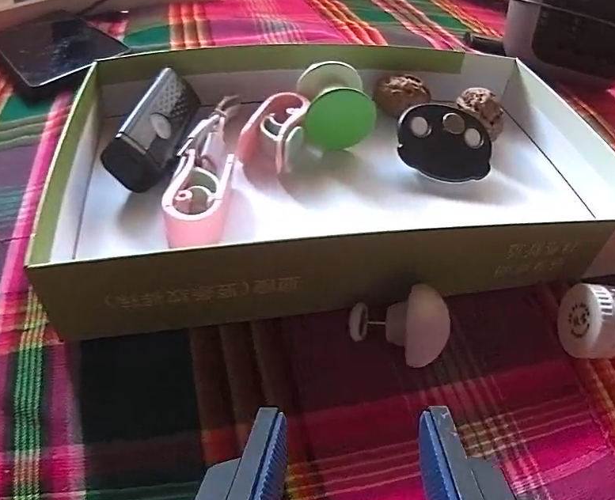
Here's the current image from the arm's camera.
the point at (x=549, y=10) distance from lens - 11.7 in
Euclidean distance the point at (x=70, y=384) to the green box near (x=320, y=289) - 3.4 in
viewer distance to the black disc near (x=444, y=144) - 8.5 in
range to the green box near (x=320, y=289) - 6.0 in
distance camera to the point at (x=552, y=93) - 9.3 in
